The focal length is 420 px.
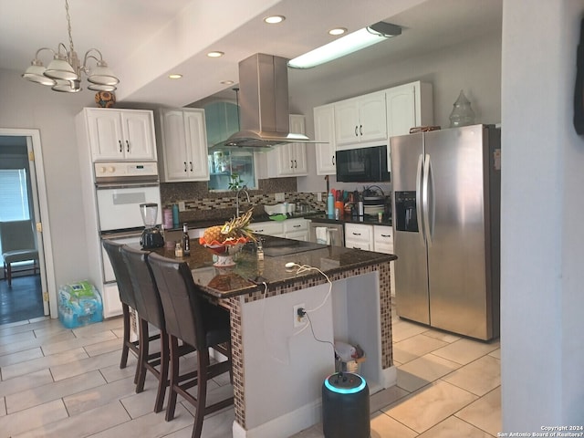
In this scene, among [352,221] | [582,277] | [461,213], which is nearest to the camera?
[582,277]

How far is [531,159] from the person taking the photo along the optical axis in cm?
156

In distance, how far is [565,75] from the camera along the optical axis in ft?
4.84

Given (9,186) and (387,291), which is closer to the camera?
(387,291)

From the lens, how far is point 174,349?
254 centimetres

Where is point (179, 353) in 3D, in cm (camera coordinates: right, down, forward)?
(-74, 89, 276)

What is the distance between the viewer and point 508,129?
162 centimetres

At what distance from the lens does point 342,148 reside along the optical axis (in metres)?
5.09

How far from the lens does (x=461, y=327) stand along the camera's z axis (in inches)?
140

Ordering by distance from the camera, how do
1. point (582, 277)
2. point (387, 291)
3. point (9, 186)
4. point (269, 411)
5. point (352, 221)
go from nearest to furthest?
point (582, 277) < point (269, 411) < point (387, 291) < point (352, 221) < point (9, 186)

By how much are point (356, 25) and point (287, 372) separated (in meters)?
2.17

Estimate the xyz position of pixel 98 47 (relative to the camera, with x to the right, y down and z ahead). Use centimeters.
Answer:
(-179, -158, 388)

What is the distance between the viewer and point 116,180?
4422 millimetres

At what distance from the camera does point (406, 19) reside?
3.42m

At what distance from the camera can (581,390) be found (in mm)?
1659

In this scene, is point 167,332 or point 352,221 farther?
point 352,221

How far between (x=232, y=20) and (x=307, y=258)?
1.58 m

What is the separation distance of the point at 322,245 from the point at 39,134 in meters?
3.46

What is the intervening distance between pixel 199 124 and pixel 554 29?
13.7ft

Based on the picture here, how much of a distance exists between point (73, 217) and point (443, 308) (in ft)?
13.3

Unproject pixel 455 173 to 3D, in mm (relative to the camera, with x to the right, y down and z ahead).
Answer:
(1327, -366, 3396)

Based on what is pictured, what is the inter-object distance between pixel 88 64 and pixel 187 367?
3224 mm

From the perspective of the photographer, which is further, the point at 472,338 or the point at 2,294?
the point at 2,294
